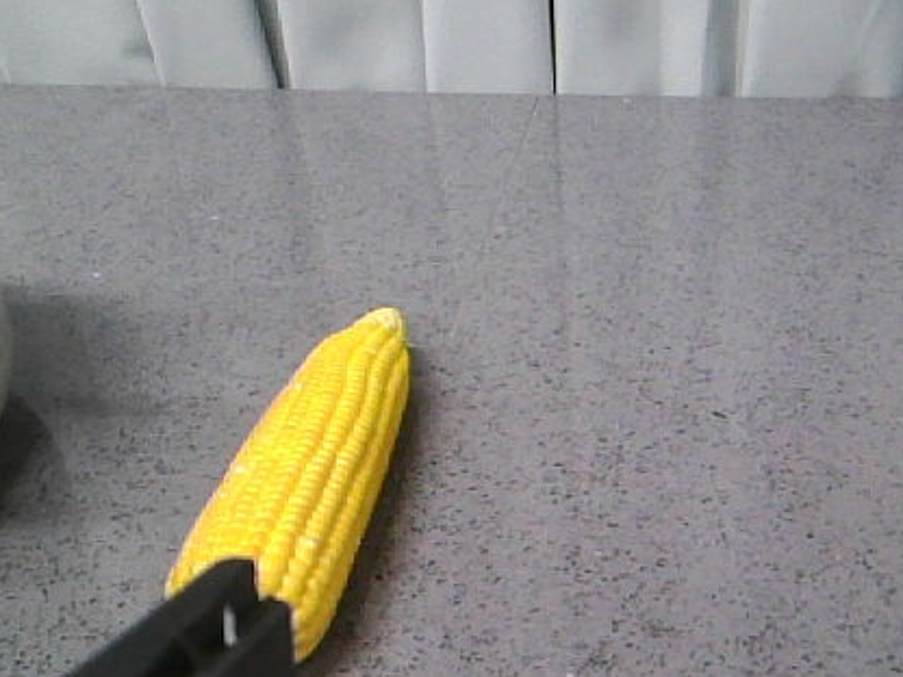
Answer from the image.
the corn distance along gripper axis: 196 millimeters
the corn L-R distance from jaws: 94 millimeters left
